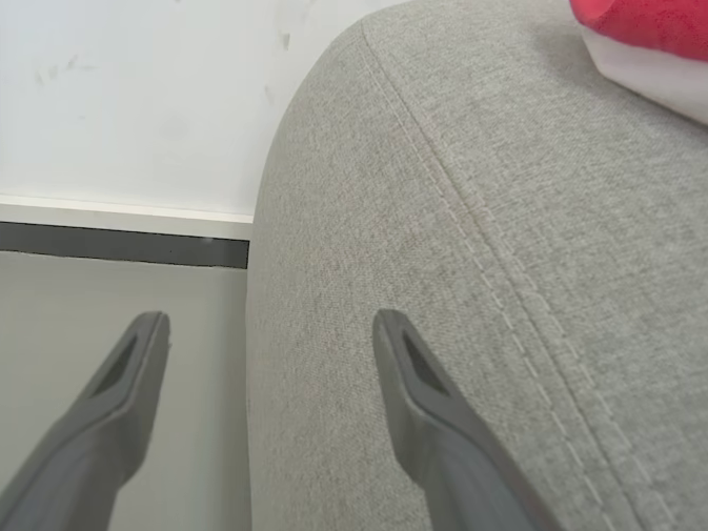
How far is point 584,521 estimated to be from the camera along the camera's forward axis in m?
0.088

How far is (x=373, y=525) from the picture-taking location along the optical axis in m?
0.117

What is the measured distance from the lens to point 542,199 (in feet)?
0.453

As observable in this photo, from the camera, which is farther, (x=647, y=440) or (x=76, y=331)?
(x=76, y=331)

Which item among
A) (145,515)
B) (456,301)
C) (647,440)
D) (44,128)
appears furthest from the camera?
(44,128)

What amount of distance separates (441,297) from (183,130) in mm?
395

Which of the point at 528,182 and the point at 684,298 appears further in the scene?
the point at 528,182

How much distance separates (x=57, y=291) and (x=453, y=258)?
1.548 feet

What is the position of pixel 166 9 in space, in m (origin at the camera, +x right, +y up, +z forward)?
(-0.147, 0.202, 0.402)

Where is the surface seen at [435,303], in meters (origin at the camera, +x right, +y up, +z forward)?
(0.021, -0.010, 0.134)

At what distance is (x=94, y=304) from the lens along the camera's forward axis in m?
0.481

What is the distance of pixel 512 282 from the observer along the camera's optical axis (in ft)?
0.408

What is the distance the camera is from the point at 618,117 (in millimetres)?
160

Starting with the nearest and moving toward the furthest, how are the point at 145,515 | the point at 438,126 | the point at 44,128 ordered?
the point at 438,126
the point at 145,515
the point at 44,128

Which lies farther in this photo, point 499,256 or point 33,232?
point 33,232

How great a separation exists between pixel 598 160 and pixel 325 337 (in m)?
0.091

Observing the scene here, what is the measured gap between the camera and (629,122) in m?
0.156

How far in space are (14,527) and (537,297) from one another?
107mm

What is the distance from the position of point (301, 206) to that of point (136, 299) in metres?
0.344

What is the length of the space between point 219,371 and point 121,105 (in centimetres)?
25.3

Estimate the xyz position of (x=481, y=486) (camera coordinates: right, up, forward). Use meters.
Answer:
(0.018, -0.031, 0.071)

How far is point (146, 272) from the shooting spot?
528mm

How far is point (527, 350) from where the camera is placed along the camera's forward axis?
0.112 m
